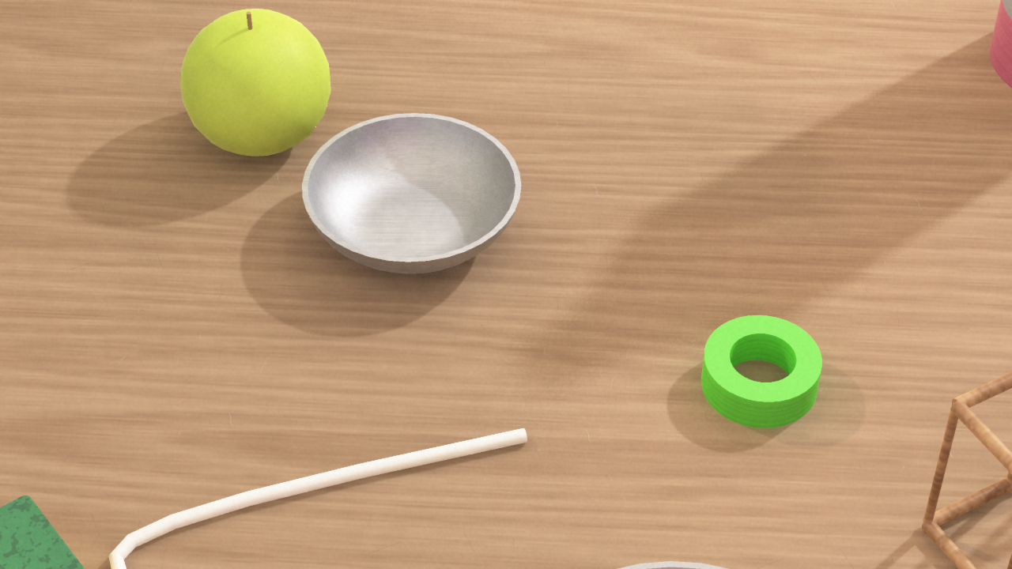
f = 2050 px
Does a 3 centimetres opening suffice to grasp the roll of tape across its width? Yes or no? No
How wide is the bowl seen at (x=411, y=192), for grasping purposes? 11.1 centimetres
How far off is the bowl seen at (x=411, y=192) from whoever took this picture? 108.4 centimetres
